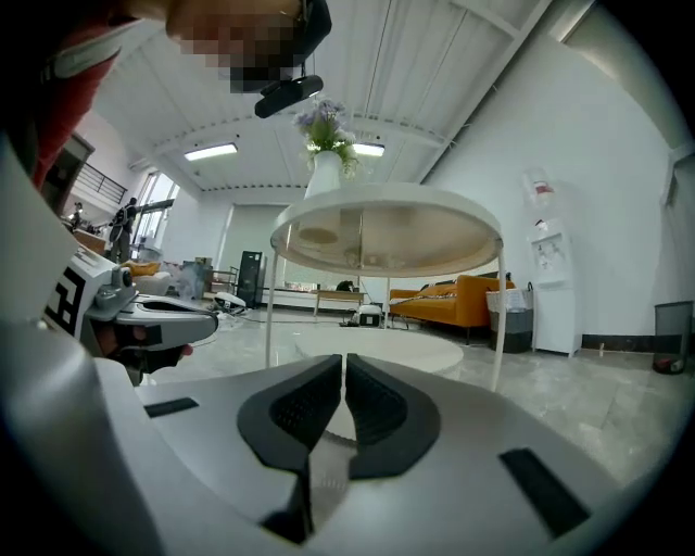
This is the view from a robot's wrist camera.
Q1. Judging from the image, how far is the point at x=202, y=254 from the orange sofa @ x=456, y=300? (in cm)
A1. 530 cm

Q2. Judging from the image, how far is the point at x=403, y=359 from the point at x=353, y=153? (in cm)
A2. 52 cm

Q3. Judging from the image, how far is the point at x=285, y=204 from the point at x=472, y=270? (in cm)
A3. 417 cm

Q4. Judging from the image, how far is the point at x=304, y=337 from the point at x=447, y=149? (in cm)
A4. 332 cm

Q5. Say whether the point at x=403, y=359 is located less than 60 cm from the camera that shot this.
A5. yes

Q6. For the orange sofa @ x=456, y=300 and the point at x=472, y=270, which is farther from the camera?
A6. the point at x=472, y=270

Q7. Tell me the distance from the viewpoint to the point at x=447, y=149. (in cm)
A7. 204 cm

